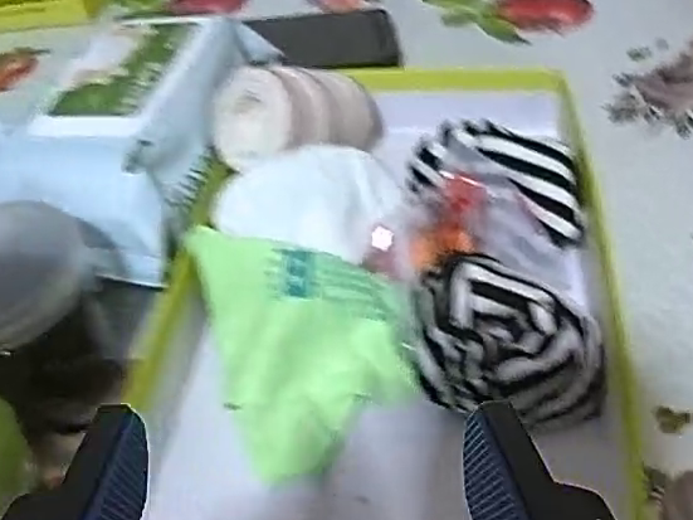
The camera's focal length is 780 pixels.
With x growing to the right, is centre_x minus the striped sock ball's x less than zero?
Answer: Yes
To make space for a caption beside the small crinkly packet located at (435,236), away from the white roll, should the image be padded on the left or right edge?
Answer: Right
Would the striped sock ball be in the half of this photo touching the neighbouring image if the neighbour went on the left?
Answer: No
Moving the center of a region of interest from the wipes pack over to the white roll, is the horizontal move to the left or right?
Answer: Right
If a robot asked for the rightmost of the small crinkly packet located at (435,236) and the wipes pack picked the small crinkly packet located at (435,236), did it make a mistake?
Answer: No
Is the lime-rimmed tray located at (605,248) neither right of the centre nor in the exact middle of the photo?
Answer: No
